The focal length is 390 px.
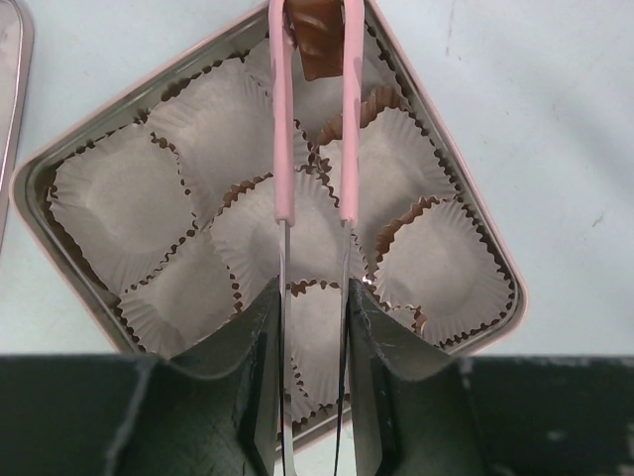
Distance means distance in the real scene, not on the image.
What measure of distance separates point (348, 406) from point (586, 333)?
157 mm

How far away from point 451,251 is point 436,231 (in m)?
0.015

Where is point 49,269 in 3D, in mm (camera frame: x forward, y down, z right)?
(230, 17, -163)

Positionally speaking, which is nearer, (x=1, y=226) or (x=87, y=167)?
(x=87, y=167)

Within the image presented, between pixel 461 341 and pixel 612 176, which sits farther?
pixel 612 176

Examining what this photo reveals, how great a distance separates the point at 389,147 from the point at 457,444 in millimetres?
181

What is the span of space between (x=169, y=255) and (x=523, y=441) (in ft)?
0.628

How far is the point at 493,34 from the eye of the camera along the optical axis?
209 millimetres

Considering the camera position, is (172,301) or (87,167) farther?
(172,301)

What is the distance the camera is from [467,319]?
0.204 metres

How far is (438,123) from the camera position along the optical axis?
170mm

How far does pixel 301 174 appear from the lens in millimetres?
193

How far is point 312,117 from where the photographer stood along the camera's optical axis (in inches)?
7.73

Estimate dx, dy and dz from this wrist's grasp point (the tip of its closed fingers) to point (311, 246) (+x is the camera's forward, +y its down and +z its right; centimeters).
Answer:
(5.5, -1.5, -0.3)

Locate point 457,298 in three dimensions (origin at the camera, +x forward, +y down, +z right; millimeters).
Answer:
(222, 33, 79)

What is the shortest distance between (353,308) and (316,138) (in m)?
0.109

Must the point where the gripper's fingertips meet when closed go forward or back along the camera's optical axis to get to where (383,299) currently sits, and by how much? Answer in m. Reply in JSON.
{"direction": "forward", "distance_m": 0.052}

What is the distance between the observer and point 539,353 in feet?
0.785

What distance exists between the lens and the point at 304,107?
0.644ft

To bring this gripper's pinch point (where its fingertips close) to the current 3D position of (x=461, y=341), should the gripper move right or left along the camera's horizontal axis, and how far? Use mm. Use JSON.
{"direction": "right", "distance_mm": 73}

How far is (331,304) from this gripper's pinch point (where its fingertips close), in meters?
0.075

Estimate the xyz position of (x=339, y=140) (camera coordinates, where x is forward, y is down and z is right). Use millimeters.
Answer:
(193, -50, 9)

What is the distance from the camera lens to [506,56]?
8.32 inches

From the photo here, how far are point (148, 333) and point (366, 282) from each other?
0.117 metres

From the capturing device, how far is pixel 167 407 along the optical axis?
4.3 centimetres
